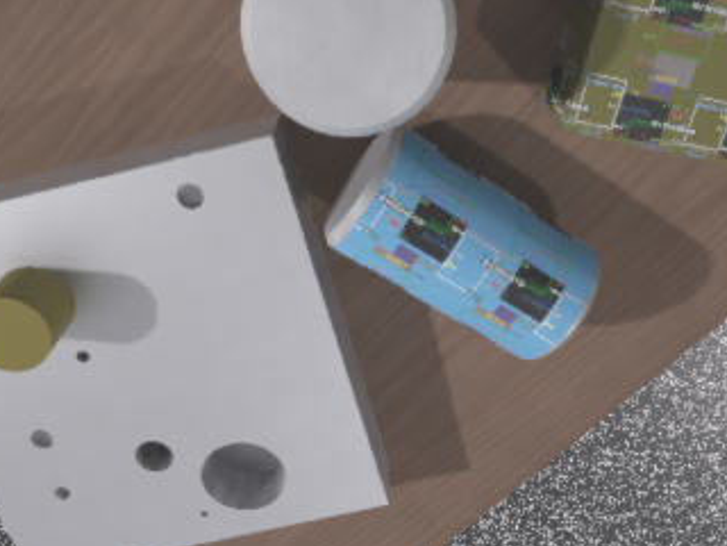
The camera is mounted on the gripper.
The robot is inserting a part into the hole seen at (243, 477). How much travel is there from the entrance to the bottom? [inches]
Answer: 1.2
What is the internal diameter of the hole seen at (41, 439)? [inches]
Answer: 0.5
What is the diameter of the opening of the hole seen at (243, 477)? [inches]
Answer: 1.8
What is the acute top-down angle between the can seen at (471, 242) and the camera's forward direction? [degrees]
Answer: 59
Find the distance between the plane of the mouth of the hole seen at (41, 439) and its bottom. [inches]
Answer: 0.2
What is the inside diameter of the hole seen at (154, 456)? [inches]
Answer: 0.8
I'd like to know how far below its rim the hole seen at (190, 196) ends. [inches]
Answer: 0.3
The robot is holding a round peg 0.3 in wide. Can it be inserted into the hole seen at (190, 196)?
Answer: yes
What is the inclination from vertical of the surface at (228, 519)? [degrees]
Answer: 88
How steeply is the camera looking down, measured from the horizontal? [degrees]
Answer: 65
